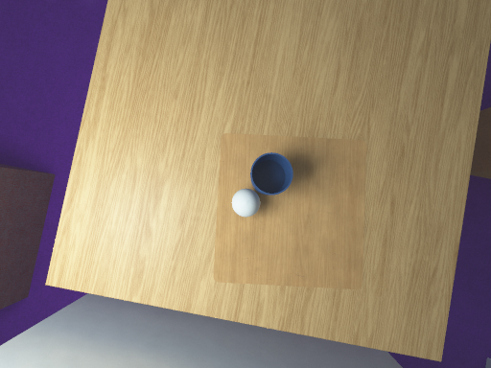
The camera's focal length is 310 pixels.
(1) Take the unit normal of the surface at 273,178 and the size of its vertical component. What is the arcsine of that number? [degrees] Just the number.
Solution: 90
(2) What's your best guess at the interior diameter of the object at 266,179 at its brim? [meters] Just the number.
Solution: 0.094
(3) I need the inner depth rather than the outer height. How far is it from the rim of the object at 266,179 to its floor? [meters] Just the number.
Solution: 0.100
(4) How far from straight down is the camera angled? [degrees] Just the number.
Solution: 3
